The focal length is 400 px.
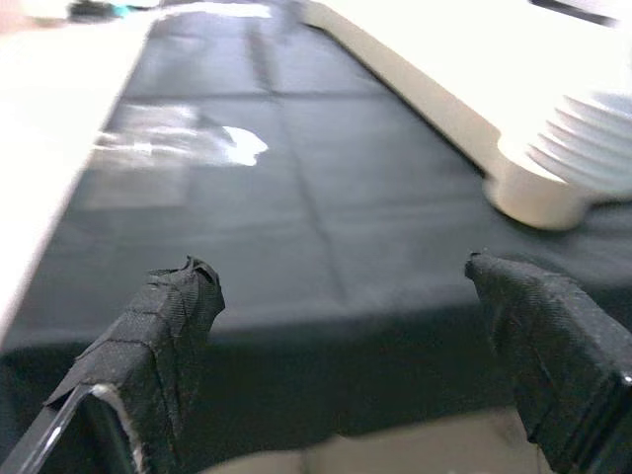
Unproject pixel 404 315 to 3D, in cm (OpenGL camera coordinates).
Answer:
(4.4, -3.9, -21.2)

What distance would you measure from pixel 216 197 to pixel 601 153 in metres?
0.228

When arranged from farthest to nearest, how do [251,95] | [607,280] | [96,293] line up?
[251,95]
[607,280]
[96,293]

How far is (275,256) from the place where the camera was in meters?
0.229

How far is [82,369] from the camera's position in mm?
62

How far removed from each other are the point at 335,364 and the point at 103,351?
0.162 m

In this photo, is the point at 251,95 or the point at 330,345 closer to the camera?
the point at 330,345

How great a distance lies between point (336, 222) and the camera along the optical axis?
10.14 inches

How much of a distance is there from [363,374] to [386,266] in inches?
2.40

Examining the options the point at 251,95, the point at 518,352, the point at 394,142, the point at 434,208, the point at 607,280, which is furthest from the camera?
the point at 251,95

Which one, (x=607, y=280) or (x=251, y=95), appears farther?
(x=251, y=95)

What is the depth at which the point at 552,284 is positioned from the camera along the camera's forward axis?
77 millimetres

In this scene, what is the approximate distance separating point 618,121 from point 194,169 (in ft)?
0.849

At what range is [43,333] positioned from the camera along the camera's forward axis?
0.179m

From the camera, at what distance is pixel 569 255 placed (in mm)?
248

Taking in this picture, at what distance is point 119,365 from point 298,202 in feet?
0.705

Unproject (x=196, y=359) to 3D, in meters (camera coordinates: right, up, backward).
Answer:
(-0.027, -0.026, -0.086)

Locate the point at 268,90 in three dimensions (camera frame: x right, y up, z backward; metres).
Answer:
(-0.055, 0.156, -0.421)

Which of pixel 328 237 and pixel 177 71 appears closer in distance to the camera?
pixel 328 237

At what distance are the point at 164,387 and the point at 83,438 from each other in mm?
15

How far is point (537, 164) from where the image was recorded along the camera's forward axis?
0.245 meters

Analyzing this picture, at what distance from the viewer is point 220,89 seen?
1.361ft

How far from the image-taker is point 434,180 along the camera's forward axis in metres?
0.306
